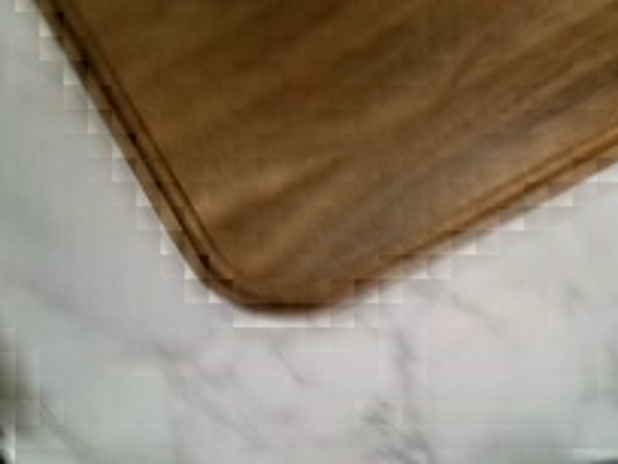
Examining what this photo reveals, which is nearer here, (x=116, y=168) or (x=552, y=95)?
(x=552, y=95)

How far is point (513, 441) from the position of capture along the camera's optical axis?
0.433 meters

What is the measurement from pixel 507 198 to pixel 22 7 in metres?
0.245

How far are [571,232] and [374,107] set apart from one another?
10.6 centimetres

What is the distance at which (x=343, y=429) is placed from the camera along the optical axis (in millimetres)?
444

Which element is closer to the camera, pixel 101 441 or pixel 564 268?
pixel 564 268

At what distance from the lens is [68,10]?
43.6cm

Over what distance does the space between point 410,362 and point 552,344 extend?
0.215 ft

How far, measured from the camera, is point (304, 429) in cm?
44.6

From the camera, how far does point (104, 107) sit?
0.437m

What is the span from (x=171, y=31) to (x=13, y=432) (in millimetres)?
203

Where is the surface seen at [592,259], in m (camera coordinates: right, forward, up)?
(0.128, 0.420, -0.012)

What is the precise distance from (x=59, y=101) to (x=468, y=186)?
19.7 centimetres

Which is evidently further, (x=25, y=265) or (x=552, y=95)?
(x=25, y=265)

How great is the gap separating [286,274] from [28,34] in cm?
16.8

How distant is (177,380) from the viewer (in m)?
0.451

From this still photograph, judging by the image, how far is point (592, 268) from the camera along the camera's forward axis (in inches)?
16.55

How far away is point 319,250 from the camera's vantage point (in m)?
0.428

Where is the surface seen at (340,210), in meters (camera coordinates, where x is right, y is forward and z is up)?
(0.015, 0.426, 0.010)

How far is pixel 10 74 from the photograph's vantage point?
1.475 ft

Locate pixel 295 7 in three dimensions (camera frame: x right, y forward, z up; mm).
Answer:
(-6, 424, 103)
